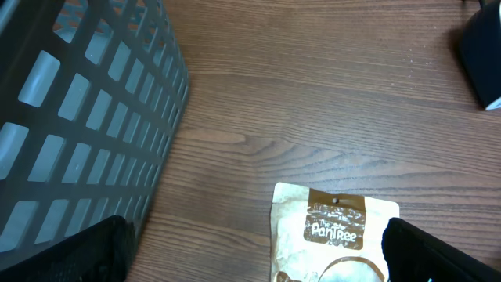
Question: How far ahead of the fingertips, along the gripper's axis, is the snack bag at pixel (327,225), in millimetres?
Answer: around 167 mm

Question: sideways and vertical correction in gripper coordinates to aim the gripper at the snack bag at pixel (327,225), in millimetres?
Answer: 96 mm right / 161 mm down

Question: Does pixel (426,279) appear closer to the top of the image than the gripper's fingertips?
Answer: no

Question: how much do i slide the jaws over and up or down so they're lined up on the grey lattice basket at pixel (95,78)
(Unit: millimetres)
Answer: 101 mm left / 37 mm up

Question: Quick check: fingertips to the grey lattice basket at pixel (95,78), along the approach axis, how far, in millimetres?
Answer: around 94 mm

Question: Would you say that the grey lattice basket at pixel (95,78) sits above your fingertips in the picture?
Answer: yes

